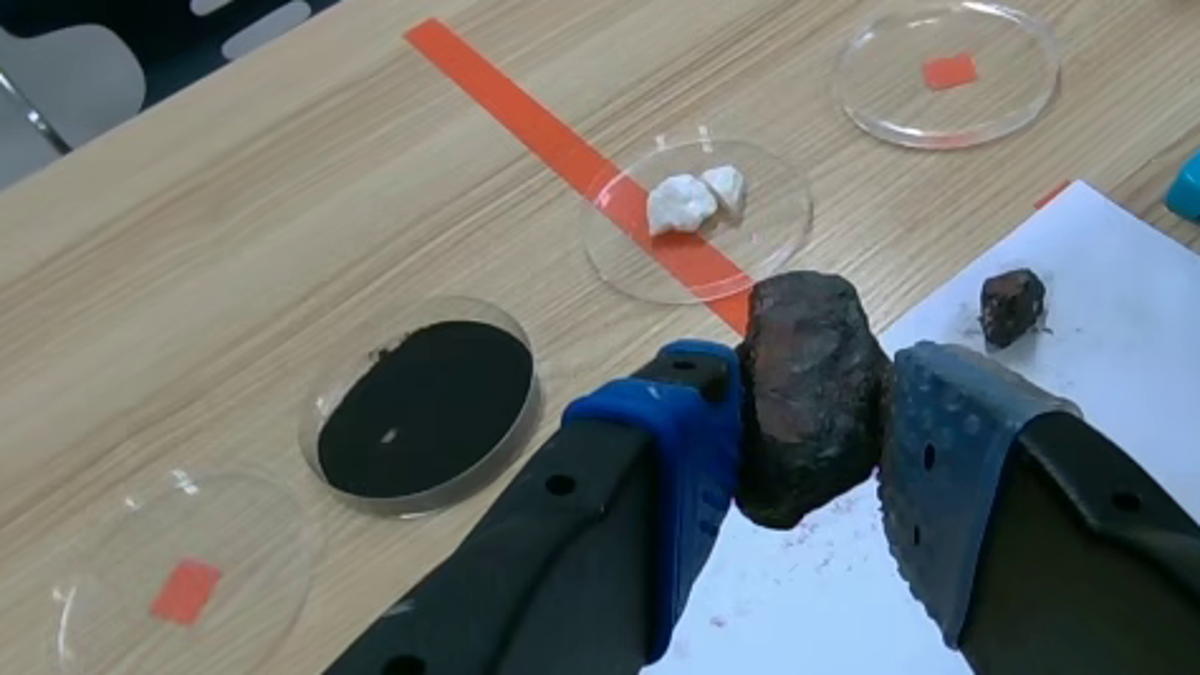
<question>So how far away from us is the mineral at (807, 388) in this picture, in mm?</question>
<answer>134 mm</answer>
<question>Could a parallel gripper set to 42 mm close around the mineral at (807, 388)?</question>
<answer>Yes</answer>
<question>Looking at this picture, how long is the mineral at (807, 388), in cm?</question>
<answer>3.4 cm</answer>
